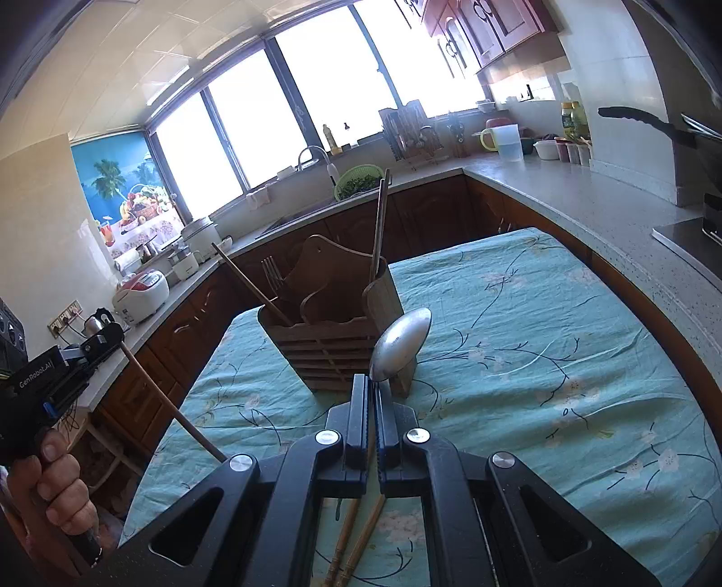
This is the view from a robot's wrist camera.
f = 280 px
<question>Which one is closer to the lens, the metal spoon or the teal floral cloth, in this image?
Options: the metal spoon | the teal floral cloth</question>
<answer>the metal spoon</answer>
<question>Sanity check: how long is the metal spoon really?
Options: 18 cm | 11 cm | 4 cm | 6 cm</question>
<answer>4 cm</answer>
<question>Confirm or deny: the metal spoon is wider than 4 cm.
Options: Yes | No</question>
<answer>No</answer>
